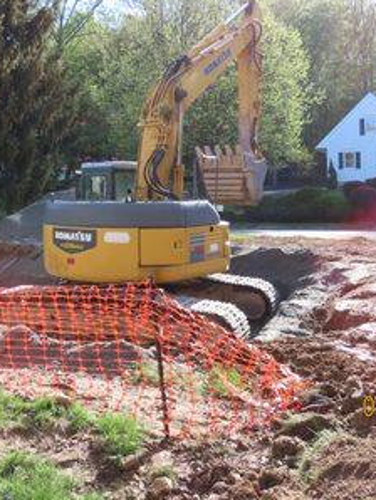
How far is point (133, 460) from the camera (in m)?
4.629
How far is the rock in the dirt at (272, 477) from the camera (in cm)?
442.6
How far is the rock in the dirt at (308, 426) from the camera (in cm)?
512.1
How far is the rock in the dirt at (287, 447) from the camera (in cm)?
479.3
